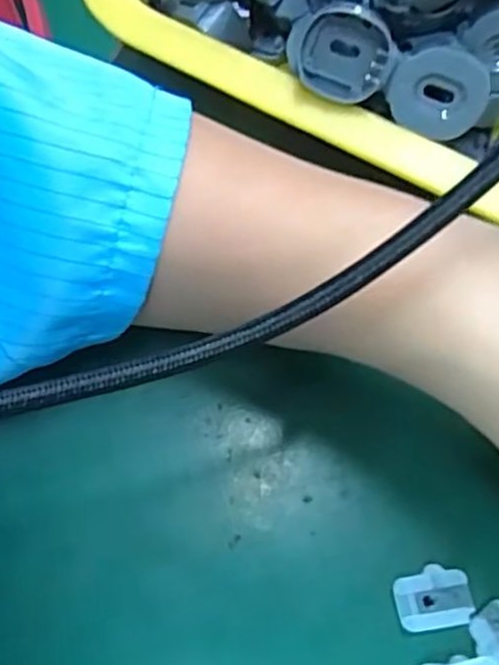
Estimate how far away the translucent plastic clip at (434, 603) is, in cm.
20.5
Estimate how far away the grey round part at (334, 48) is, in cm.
21.5
